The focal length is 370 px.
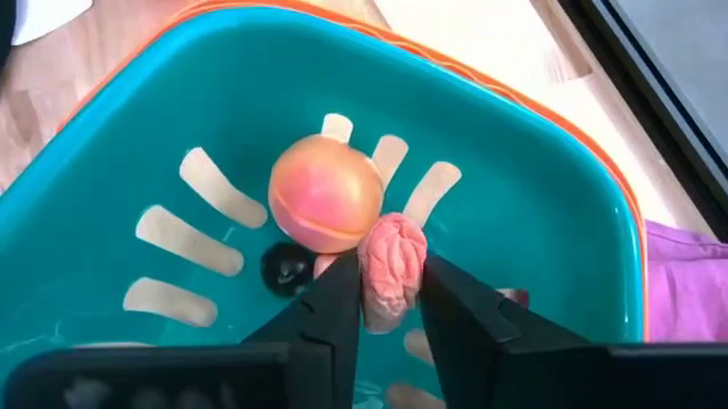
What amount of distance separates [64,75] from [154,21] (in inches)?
2.25

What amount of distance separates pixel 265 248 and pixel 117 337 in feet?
0.231

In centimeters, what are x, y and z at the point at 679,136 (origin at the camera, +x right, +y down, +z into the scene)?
(20.3, -4.3, 23.4)

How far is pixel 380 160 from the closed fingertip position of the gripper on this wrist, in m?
0.070

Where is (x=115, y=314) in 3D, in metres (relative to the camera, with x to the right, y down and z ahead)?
(-0.092, 0.041, 0.139)

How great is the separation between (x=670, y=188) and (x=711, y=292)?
81mm

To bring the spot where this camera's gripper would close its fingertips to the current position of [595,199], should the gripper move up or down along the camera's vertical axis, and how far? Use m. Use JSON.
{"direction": "up", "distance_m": 0.020}

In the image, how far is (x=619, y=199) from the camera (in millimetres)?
115

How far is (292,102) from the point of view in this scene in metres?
0.155

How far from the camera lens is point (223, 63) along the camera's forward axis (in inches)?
5.32

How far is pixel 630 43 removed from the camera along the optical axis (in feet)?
0.812

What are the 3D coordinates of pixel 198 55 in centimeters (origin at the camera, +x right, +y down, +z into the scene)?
(-5.7, -5.2, 12.8)

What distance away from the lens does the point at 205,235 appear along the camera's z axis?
0.177m

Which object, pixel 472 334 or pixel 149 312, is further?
pixel 149 312

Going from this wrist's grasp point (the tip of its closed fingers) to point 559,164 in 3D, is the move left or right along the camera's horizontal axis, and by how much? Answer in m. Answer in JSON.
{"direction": "right", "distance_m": 0.057}

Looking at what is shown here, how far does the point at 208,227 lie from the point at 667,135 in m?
0.289

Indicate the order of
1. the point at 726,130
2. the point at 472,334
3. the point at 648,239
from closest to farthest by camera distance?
the point at 472,334 → the point at 648,239 → the point at 726,130

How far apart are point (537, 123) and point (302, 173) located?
0.298ft

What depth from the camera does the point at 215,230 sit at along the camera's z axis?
0.595 ft

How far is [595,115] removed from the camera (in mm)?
247

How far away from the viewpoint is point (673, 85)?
9.52 inches

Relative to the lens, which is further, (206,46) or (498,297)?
(206,46)

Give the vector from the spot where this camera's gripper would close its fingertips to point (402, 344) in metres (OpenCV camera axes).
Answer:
(0.009, 0.049, 0.068)

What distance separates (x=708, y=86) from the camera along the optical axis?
0.834 feet

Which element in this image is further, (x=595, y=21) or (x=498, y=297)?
(x=595, y=21)

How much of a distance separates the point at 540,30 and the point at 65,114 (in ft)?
0.985

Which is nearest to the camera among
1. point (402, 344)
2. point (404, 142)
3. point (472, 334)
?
point (472, 334)
